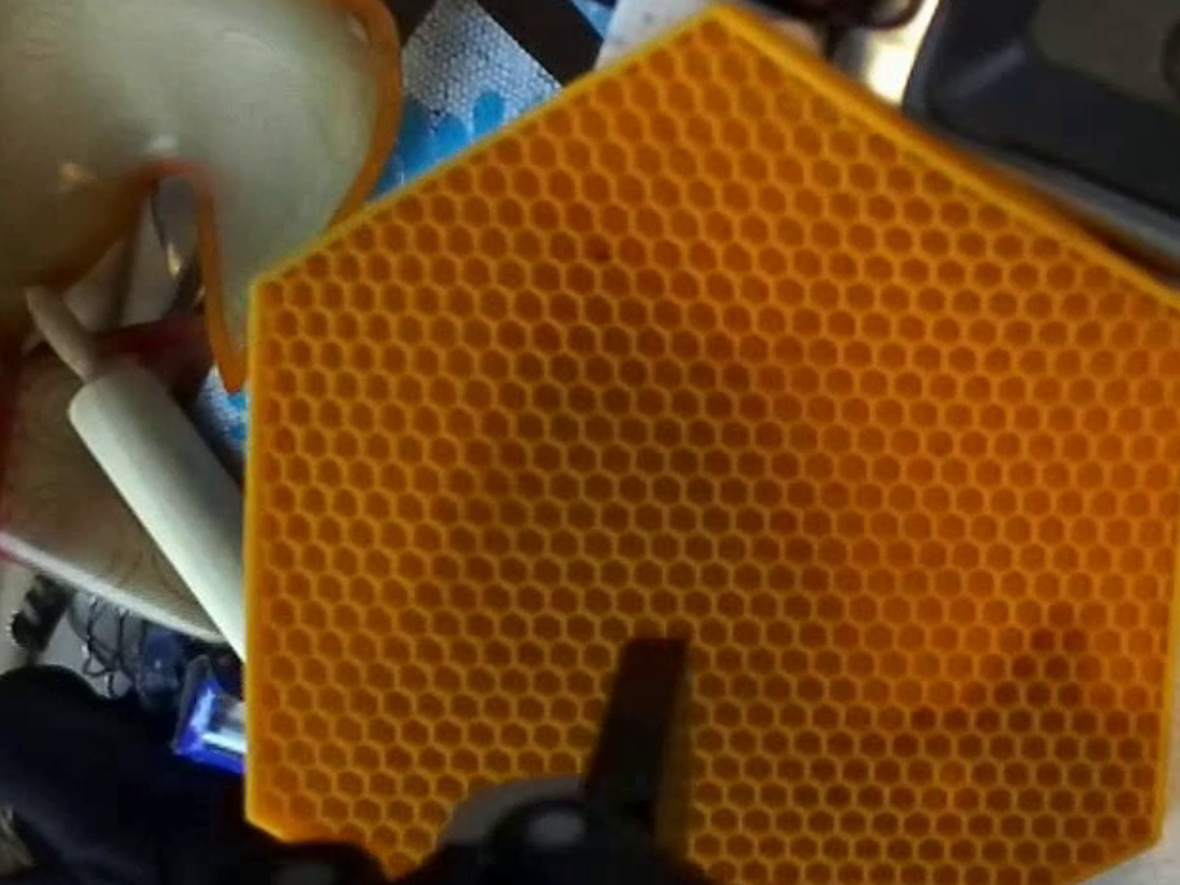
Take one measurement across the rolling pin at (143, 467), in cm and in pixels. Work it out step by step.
Physical size ≈ 5.9 cm
Edges: (115, 488), (195, 430)
Apparent size = sqrt((195 - 115)^2 + (488 - 430)^2) = 99 px
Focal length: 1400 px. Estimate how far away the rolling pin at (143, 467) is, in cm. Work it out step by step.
Depth = focal length * physical size / apparent size = 1400 * 5.9 / 99 = 83.4 cm
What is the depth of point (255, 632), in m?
0.246
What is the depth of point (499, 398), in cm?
23.7
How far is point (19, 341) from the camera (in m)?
0.897
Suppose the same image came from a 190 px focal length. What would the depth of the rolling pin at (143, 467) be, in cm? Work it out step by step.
Depth = focal length * physical size / apparent size = 190 * 5.9 / 99 = 11.3 cm
